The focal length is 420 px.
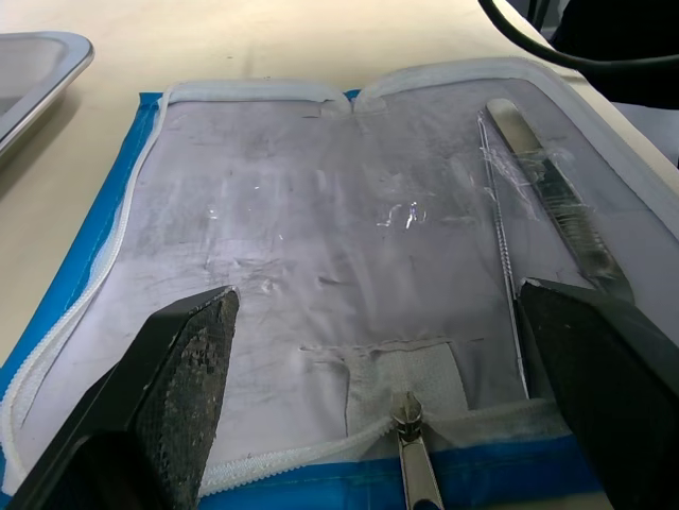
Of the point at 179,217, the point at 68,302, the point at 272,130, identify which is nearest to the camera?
the point at 68,302

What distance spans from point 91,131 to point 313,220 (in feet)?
0.39

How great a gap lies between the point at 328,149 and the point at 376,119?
2.7 cm

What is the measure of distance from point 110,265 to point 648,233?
156mm

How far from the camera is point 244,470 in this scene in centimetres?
8.5

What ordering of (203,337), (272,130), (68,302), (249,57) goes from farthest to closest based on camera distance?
(249,57) → (272,130) → (68,302) → (203,337)

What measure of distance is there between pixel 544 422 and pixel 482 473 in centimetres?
1.7

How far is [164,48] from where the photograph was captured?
242mm

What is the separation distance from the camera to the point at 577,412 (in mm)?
76

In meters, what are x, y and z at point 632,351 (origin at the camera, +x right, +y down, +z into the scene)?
(0.044, 0.014, 0.062)

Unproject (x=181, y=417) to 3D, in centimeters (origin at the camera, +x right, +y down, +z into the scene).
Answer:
(-2.6, 2.6, 6.8)

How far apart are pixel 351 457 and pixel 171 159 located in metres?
0.13

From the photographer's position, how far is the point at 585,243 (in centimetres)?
11.7

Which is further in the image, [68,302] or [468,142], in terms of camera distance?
[468,142]

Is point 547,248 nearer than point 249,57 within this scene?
Yes

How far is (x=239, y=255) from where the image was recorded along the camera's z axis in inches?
4.88

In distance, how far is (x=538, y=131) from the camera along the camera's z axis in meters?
0.15

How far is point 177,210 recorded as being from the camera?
0.14m

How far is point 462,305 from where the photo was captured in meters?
0.11

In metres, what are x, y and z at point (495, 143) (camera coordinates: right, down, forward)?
(0.057, -0.040, 0.151)

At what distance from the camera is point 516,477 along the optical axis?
80 millimetres

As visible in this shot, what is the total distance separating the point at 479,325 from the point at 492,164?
0.07m

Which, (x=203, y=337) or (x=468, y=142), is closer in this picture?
(x=203, y=337)
